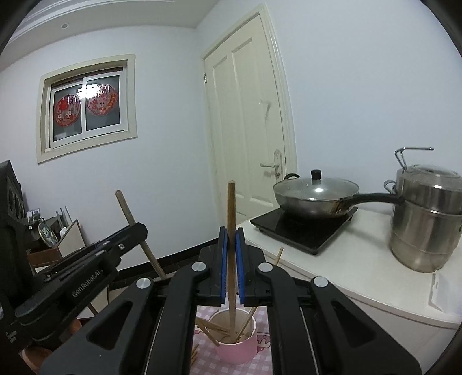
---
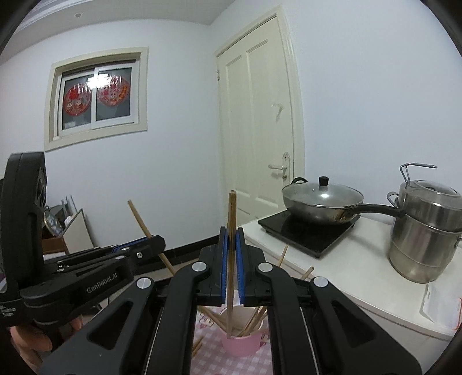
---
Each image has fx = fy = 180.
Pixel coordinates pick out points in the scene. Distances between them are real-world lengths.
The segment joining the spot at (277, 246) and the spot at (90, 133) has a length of 159 centimetres.
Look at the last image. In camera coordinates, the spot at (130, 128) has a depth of 128 centimetres.
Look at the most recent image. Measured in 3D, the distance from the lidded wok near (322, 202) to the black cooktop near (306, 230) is 11 centimetres.
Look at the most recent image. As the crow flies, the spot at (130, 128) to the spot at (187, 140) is 55 centimetres.
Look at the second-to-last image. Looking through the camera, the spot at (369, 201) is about 33 centimetres away.
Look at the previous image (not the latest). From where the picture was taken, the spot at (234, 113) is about 126 centimetres away.
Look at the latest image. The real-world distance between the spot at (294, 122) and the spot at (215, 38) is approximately 140 centimetres.
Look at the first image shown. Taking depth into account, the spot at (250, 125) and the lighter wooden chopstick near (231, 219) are 113 centimetres apart.
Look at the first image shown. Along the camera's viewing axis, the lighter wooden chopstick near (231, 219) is 11 centimetres out.
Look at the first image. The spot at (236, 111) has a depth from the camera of 124 centimetres.
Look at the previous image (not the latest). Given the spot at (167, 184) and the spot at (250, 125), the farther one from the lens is the spot at (167, 184).
